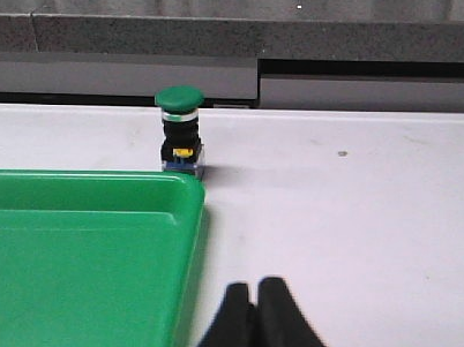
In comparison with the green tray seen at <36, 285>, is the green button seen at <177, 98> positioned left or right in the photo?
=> right
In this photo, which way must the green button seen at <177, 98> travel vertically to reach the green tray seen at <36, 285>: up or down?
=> down
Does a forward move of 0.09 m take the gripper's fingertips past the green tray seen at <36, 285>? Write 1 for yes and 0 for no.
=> 0
